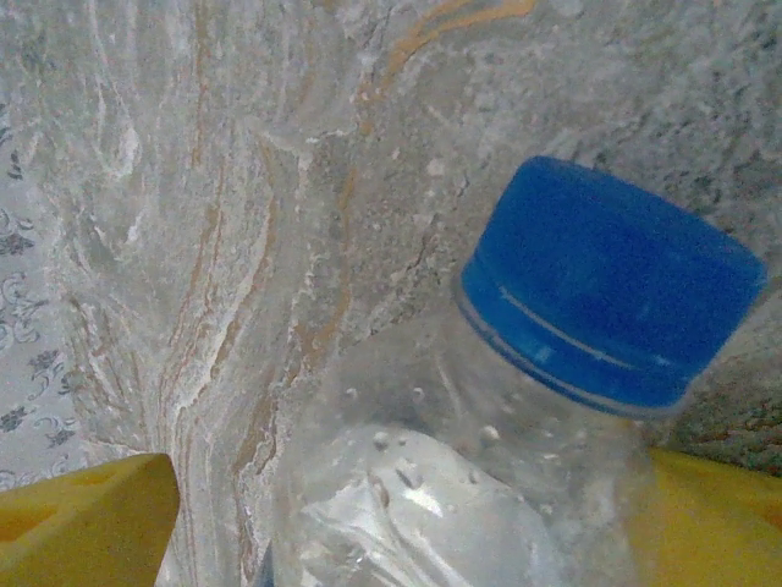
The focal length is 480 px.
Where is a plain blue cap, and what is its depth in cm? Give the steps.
Location: (599, 286)
Opposite edges: (485, 228), (716, 352)
Apparent span = sqrt((716 - 485)**2 + (352 - 228)**2) = 262 px
True span ~ 3.9 cm
Depth = focal length * true span / apparent span = 480 * 3.9 / 262 = 7.1 cm
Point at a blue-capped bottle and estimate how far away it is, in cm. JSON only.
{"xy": [466, 453], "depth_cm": 8.1}
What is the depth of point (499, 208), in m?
0.078
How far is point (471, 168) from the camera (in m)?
0.087
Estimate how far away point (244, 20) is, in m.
0.099
